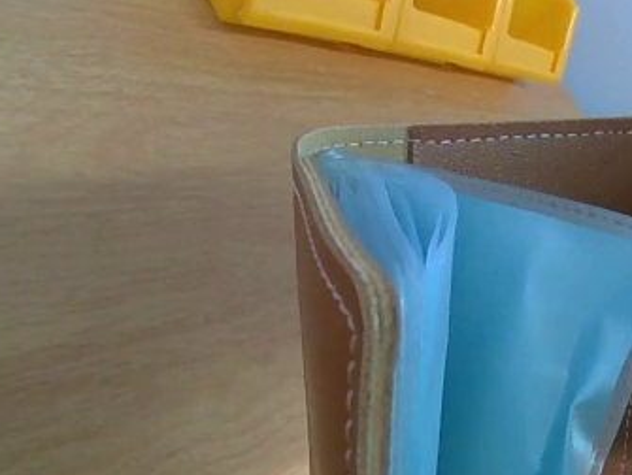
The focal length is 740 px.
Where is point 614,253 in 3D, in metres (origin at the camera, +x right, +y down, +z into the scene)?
(0.051, 0.003, 0.124)

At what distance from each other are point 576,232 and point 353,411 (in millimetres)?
66

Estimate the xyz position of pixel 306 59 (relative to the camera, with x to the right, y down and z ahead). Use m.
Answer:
(-0.005, -0.109, 0.467)

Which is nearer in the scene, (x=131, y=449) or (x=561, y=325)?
(x=561, y=325)

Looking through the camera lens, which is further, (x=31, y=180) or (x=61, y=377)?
(x=31, y=180)

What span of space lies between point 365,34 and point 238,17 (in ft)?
0.302

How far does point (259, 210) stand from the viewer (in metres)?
0.358

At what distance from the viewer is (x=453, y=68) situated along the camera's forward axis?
23.58 inches

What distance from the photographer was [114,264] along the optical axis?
0.288 metres

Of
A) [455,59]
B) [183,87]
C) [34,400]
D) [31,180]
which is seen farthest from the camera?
[455,59]

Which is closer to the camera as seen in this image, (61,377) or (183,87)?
(61,377)

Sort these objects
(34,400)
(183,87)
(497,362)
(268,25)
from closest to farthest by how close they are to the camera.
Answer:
(497,362) < (34,400) < (183,87) < (268,25)

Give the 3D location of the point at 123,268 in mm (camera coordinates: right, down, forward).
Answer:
(-74, 12, 289)

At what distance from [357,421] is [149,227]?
0.248m

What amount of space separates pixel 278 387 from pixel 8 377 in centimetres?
10.5

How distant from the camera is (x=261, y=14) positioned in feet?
1.337

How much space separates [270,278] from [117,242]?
0.072m

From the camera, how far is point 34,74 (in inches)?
12.67

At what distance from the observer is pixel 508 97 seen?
2.101 ft

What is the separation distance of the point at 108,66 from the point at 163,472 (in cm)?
19.4

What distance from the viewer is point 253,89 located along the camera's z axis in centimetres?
41.3

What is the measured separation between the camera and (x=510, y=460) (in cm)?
12.2

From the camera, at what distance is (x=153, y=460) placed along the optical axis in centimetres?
24.9
